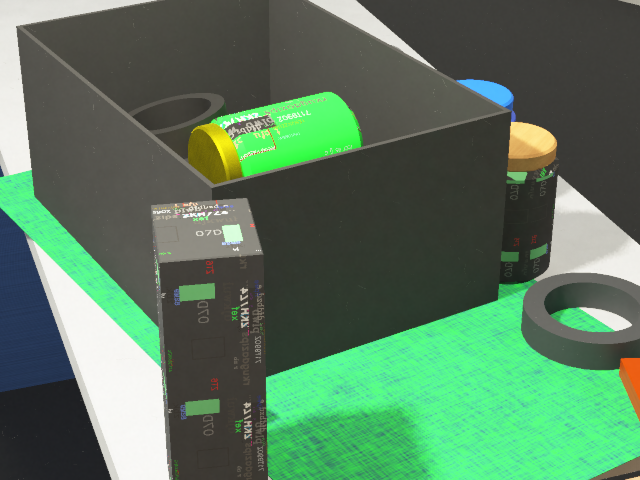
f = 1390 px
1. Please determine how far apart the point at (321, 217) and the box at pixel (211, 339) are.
212 mm.
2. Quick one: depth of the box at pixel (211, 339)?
828 mm.
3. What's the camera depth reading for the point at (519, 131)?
1158 mm.
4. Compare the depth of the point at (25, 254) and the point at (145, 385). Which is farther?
The point at (25, 254).
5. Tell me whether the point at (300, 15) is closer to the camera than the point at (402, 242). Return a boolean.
False
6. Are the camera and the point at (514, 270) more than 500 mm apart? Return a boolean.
True
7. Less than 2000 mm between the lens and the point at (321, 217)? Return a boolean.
True
